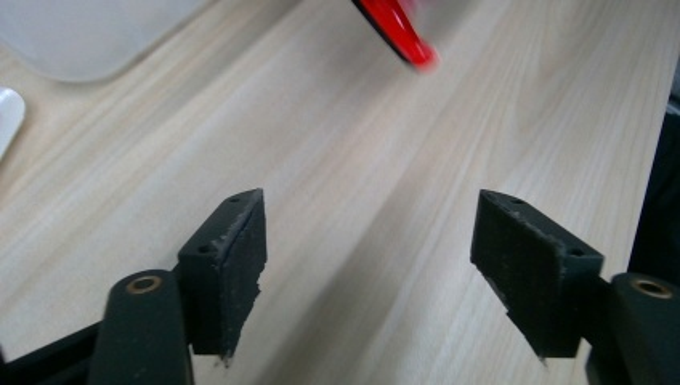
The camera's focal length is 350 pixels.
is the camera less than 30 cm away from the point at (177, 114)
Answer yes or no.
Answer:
Yes.
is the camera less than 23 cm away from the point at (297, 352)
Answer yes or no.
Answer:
Yes.
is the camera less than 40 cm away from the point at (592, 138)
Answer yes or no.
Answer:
Yes.
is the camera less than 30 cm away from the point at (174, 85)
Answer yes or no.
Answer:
Yes.
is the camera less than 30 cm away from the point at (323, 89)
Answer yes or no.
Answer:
Yes.
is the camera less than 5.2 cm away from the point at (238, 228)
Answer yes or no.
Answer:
No.
